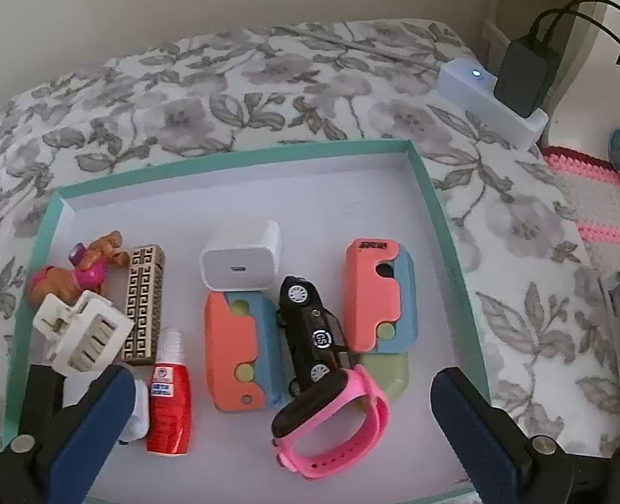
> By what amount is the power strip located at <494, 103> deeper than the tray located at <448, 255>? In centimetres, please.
7.1 cm
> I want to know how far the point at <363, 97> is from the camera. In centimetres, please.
31.2 cm
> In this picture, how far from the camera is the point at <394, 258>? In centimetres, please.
20.5 cm
